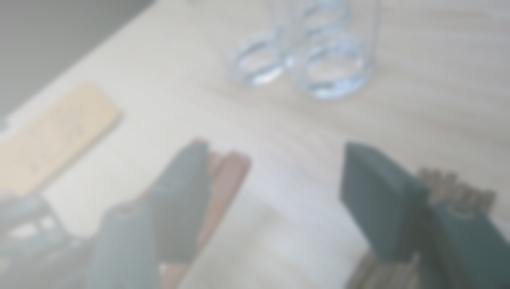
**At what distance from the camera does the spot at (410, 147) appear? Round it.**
0.16 m

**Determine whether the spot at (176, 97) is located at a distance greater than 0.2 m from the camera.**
yes

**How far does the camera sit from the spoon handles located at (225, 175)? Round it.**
0.13 m

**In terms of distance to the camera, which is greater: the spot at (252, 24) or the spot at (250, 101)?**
the spot at (250, 101)

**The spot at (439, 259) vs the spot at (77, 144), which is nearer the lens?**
the spot at (439, 259)

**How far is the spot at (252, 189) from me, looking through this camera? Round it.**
0.17 m

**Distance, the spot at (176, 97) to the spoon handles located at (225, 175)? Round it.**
0.17 m

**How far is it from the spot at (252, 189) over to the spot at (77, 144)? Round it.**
0.21 m

